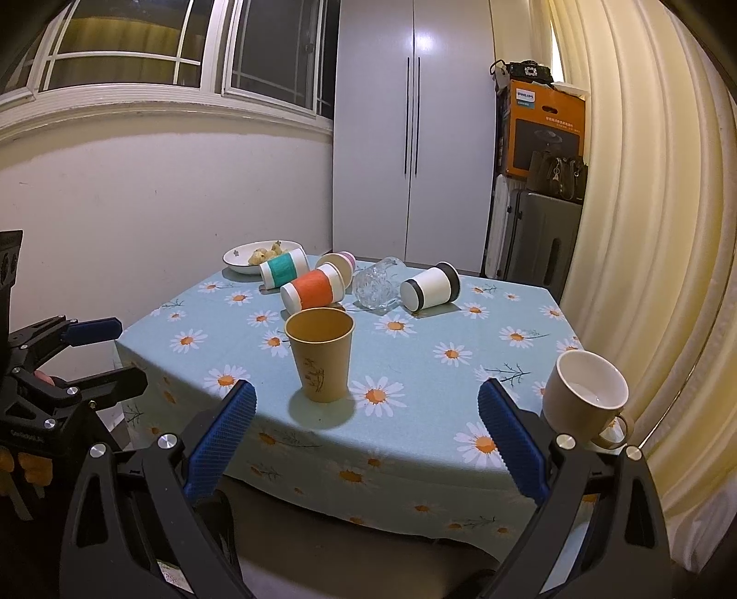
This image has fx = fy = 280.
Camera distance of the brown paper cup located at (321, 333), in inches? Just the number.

12.3

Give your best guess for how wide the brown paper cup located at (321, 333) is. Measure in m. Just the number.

0.057

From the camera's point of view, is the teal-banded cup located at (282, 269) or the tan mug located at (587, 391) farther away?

teal-banded cup

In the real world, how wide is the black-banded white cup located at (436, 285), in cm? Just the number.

6.2

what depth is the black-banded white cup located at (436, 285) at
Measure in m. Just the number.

0.465

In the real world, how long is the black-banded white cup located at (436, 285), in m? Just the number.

0.109

